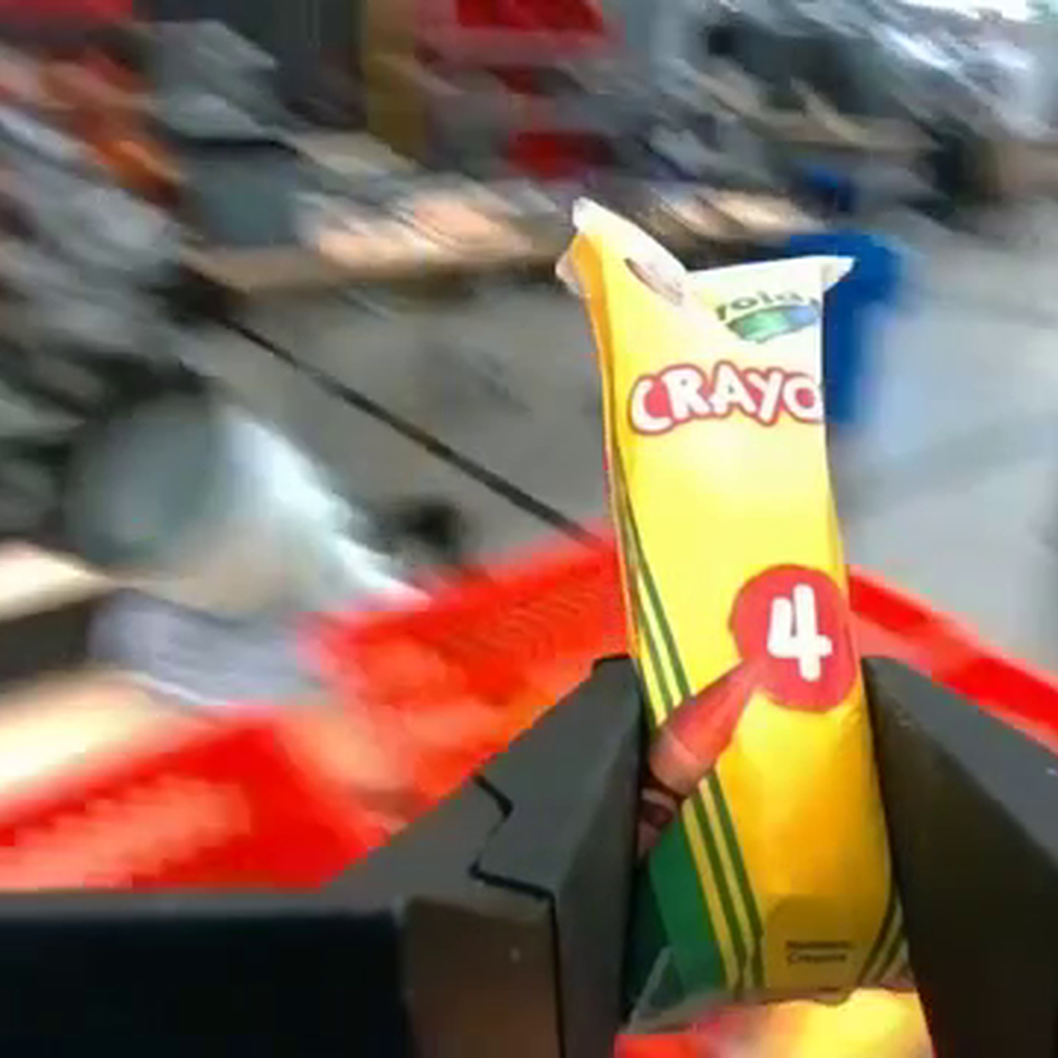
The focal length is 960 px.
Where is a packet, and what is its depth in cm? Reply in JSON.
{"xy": [762, 924], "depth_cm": 8.7}
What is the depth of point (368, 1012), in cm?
3.6
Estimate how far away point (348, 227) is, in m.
2.308
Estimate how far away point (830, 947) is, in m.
0.089
